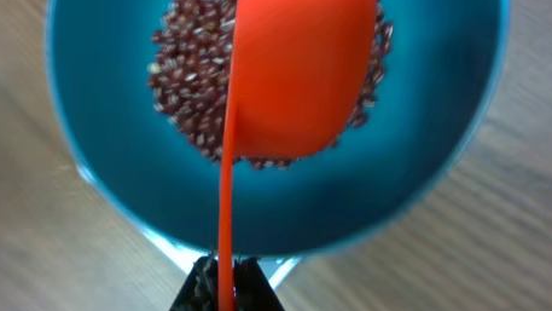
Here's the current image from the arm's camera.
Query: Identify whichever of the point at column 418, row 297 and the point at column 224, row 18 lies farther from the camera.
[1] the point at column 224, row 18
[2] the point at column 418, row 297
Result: 2
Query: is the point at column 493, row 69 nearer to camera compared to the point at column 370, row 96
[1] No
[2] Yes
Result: 2
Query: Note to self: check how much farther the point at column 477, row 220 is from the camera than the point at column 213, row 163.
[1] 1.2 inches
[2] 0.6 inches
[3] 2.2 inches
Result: 1
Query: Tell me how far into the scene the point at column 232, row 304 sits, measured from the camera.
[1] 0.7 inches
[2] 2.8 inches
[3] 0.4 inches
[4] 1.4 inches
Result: 2
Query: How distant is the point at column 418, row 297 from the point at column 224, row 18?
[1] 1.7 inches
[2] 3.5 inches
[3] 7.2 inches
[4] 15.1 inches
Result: 3
